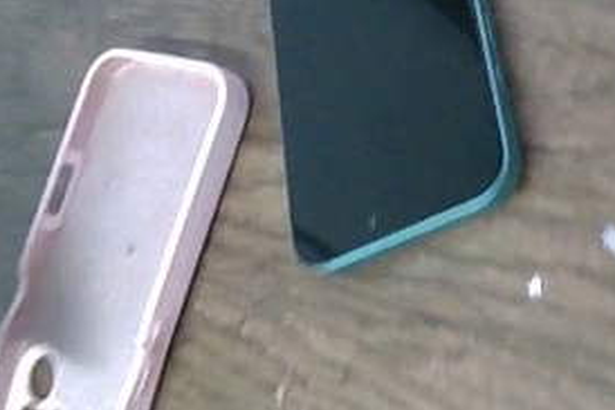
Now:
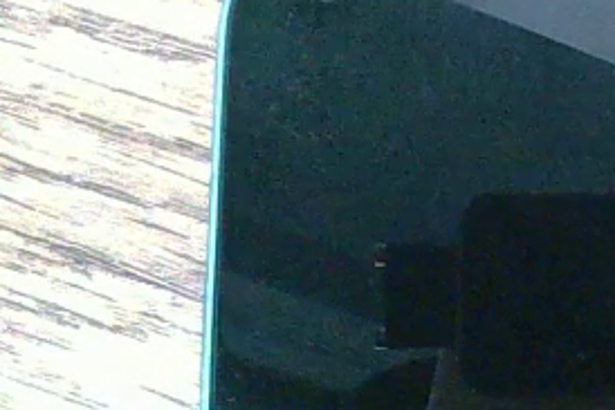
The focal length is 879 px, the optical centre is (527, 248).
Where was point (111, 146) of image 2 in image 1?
[448, 263]
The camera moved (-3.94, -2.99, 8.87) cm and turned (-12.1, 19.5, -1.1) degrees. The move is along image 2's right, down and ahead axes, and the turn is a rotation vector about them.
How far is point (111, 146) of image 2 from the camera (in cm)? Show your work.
Match in image 1: (448, 263)
Lens distortion: small
Without the rotation = (448, 263) rotated by (12.1, -19.5, 1.1) degrees = (119, 61)
Parallax in y = 61 - 146 = -85 px
Pixels from centre = 61 - 248 = -187 px
Depth = (focal length * move down - pixels from centre * move ahead) / parallax = (879 * (-2.99) - (-187) * 8.87) / (-85) = (-2628.21 - (-1658.69)) / (-85) = -969.52 / (-85) = 11.4 cm
